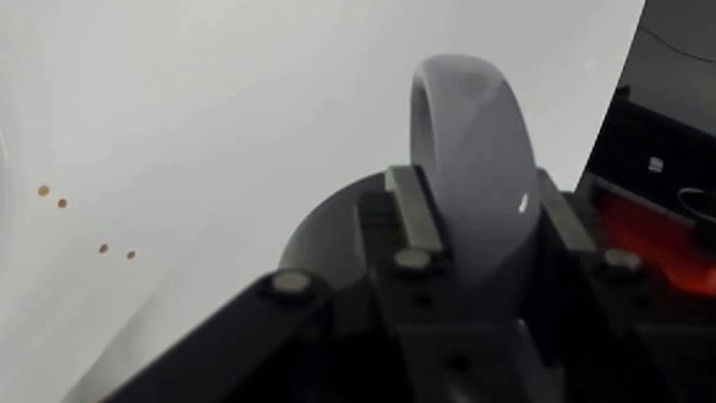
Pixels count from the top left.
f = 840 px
**Length of the straight line joining the spot at pixel (648, 330) and the spot at pixel (49, 28)?
A. 25.1 centimetres
B. 9.0 centimetres
C. 15.0 centimetres
D. 41.9 centimetres**
A. 25.1 centimetres

**Determine whether the spot at pixel (49, 28) or the spot at pixel (335, 169) is closer to the camera.
A. the spot at pixel (49, 28)
B. the spot at pixel (335, 169)**
A. the spot at pixel (49, 28)

**Compare the depth of the spot at pixel (613, 52) and the spot at pixel (219, 301); which is closer to the camera?
A. the spot at pixel (613, 52)
B. the spot at pixel (219, 301)**
B. the spot at pixel (219, 301)

**Checking: how far is the spot at pixel (78, 229) from my camera right now?
A. 19.6 centimetres
B. 114.6 centimetres
C. 35.3 centimetres
D. 63.6 centimetres**
C. 35.3 centimetres

**Is the spot at pixel (484, 228) more in the foreground than the spot at pixel (648, 330)?
A. Yes
B. No**
B. No

